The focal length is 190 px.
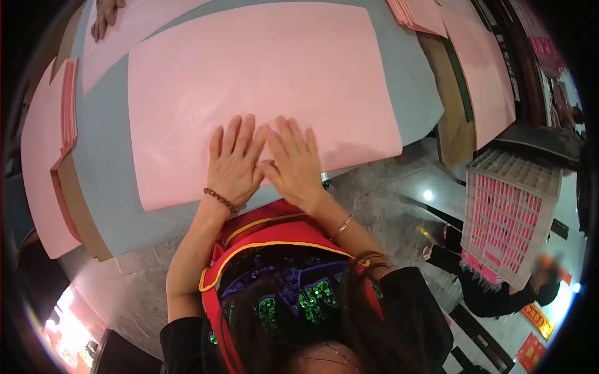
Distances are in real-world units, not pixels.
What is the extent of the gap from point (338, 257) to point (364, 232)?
15.0cm

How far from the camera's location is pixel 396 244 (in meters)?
1.19

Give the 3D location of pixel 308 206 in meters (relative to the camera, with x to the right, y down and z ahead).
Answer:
(0.014, 0.027, 0.315)

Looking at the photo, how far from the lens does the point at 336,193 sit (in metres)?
0.95

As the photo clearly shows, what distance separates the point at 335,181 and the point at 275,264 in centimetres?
76.2

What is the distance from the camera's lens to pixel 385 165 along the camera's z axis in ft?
3.21

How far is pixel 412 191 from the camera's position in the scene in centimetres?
105.9

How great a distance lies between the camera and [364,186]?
97.5cm

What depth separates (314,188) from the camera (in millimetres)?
316

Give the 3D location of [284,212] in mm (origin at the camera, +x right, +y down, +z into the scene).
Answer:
(-30, 45, 378)

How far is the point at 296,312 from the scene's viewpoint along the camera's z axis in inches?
7.13

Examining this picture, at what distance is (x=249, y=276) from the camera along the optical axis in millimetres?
205

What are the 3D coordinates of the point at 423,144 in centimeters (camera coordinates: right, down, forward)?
(76.9, -27.8, 98.6)

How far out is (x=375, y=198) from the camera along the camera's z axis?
1.03 metres
